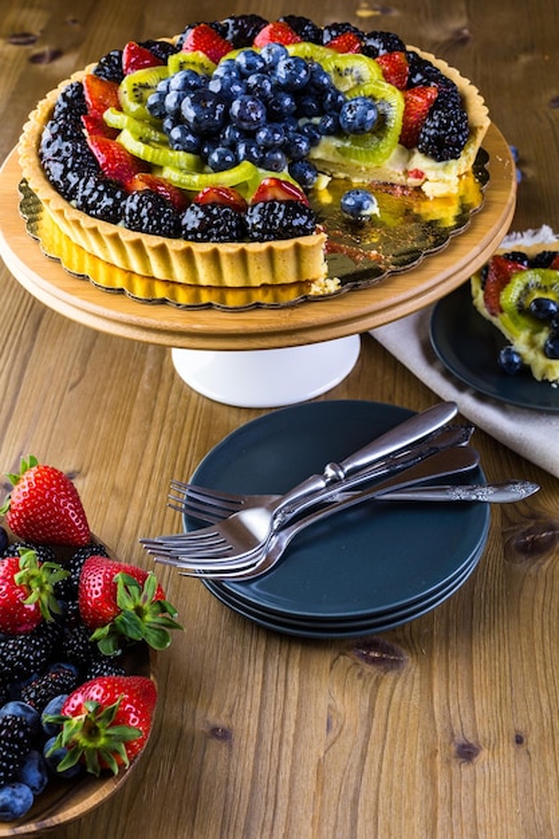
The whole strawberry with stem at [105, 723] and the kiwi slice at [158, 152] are 0.360 meters apart.
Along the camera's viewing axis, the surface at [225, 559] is 0.771 meters out.
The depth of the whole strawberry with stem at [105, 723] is 0.677 meters.
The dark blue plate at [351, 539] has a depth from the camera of 0.790 meters.
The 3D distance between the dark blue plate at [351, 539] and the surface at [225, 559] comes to 0.067 meters.
